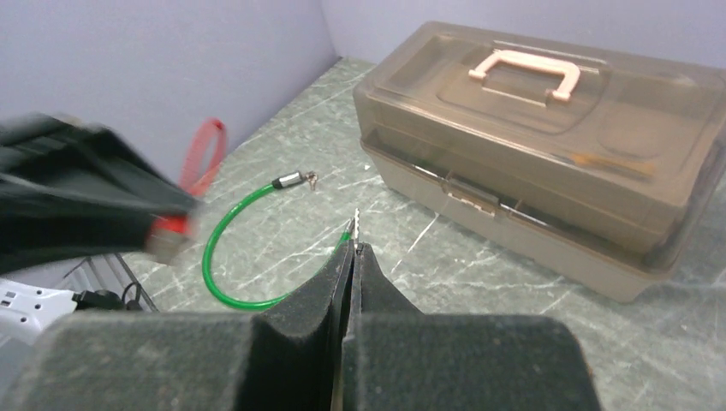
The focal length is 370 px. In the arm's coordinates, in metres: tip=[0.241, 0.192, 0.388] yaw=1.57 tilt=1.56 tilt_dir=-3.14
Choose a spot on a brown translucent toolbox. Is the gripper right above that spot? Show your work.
Brown translucent toolbox: at (531, 145)
Where the gripper would land: below the image
Offset right in the image ≈ 0.130 m
Offset up in the image ≈ 0.207 m
Image right, in the arm's axes = (cos(yaw), sin(yaw)) = (cos(1.57), sin(1.57)) = (0.001, 1.000)
Image up, in the arm's axes = (-sin(yaw), cos(yaw)) = (-1.000, 0.001)
Move = offset right × image right + offset up × image up = 0.130 × (0.001, 1.000) + 0.207 × (-1.000, 0.001) = (-0.207, 0.130) m
New position = tip + move = (0.241, 0.192) + (-0.207, 0.130) = (0.034, 0.322) m
Distance to move = √((-0.207)² + 0.130²) = 0.244 m
Lined up (within 0.02 m)? 0.244 ≥ 0.02, so no
